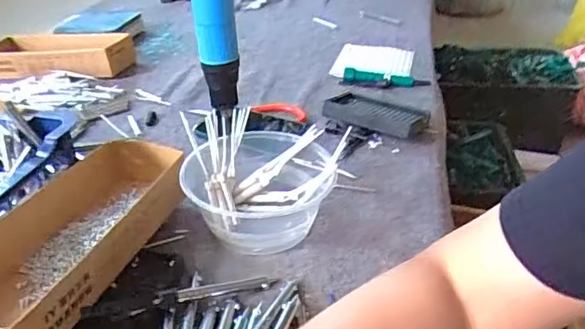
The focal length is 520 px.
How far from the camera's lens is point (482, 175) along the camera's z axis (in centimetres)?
130.1

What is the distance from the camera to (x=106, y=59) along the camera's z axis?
958 millimetres

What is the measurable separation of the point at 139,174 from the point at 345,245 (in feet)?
0.870

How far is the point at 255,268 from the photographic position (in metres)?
0.538

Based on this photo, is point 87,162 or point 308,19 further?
point 308,19

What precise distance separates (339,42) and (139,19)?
47.9cm

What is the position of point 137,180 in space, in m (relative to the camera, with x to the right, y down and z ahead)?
(-0.193, 0.020, 0.636)

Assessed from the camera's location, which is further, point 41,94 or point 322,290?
point 41,94

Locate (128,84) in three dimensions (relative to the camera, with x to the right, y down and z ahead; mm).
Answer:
(-308, -151, 967)

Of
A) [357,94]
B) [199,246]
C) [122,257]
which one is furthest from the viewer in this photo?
[357,94]

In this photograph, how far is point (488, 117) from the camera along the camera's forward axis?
1.636 metres

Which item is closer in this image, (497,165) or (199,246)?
(199,246)

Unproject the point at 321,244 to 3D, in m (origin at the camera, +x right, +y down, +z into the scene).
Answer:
(0.032, 0.088, 0.573)

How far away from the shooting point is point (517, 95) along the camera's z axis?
1738 millimetres

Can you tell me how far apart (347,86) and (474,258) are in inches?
24.07

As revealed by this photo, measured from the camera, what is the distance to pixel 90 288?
0.446 m

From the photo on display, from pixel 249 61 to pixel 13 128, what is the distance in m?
0.541

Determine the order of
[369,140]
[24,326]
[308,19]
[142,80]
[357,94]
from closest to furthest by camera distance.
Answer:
1. [24,326]
2. [369,140]
3. [357,94]
4. [142,80]
5. [308,19]

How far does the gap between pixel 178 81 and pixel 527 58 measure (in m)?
1.432

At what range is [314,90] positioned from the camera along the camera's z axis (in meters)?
0.934

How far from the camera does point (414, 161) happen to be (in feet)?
2.387

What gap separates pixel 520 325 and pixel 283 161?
0.345m

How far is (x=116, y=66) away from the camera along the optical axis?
3.256ft
